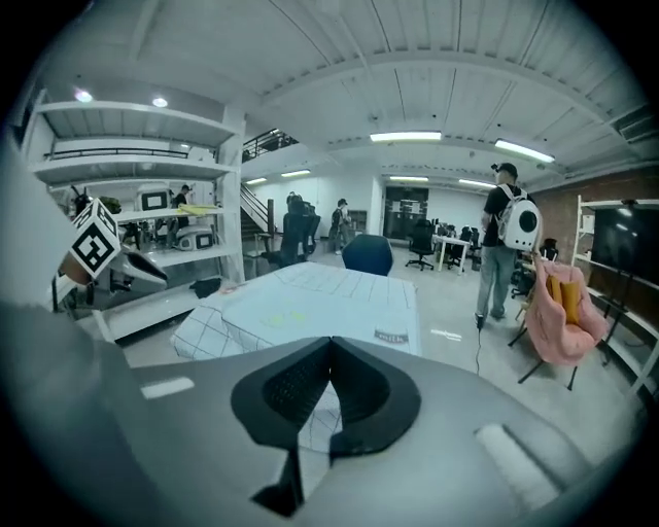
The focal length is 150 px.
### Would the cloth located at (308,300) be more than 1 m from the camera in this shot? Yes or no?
no

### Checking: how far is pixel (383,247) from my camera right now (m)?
1.23

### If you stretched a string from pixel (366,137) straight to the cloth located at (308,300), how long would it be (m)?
3.73

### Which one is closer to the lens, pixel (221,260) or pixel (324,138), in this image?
pixel (221,260)

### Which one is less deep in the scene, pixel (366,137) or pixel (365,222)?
pixel (366,137)

